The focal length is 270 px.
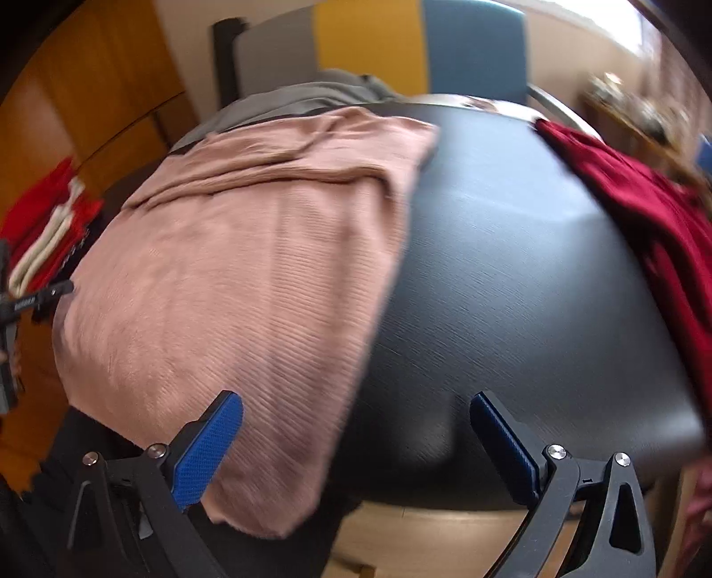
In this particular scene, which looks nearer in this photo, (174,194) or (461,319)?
(461,319)

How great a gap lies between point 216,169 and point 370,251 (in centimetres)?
25.8

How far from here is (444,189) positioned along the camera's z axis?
232 mm

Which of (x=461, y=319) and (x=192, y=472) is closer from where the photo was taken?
(x=192, y=472)

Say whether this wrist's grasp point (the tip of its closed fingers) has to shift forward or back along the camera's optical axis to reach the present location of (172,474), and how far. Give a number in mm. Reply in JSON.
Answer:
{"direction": "back", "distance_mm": 72}

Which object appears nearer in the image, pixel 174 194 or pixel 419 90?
pixel 174 194

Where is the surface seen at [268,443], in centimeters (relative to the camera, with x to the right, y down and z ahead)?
(-4.2, 6.5, 11.7)

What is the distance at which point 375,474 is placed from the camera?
123mm

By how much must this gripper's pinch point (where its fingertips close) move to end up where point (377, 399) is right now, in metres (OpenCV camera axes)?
(0.011, 0.013, 0.014)

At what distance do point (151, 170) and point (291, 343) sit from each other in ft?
2.343

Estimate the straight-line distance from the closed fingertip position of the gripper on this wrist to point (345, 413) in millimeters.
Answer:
24

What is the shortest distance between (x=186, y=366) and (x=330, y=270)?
0.108 meters

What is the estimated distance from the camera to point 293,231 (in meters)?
0.194

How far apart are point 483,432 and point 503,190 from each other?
22.9cm

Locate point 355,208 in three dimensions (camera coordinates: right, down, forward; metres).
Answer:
(0.001, -0.075, 0.194)

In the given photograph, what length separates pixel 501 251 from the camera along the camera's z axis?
184 millimetres

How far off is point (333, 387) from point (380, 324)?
55 mm

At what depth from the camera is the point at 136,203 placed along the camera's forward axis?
0.333 meters

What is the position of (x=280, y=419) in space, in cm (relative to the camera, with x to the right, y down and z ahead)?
(-3.6, 5.3, 12.2)

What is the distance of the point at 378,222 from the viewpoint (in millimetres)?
185

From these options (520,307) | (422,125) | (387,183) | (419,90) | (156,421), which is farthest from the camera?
(419,90)

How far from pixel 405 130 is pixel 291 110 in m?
0.575

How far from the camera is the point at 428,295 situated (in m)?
0.173

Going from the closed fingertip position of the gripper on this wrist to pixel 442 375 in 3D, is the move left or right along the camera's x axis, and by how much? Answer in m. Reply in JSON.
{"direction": "right", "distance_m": 0.048}

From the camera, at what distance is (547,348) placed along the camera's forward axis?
0.139 metres

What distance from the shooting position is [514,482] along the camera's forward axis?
7.4cm

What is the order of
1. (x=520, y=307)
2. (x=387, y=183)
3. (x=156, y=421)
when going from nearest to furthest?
(x=156, y=421) < (x=520, y=307) < (x=387, y=183)
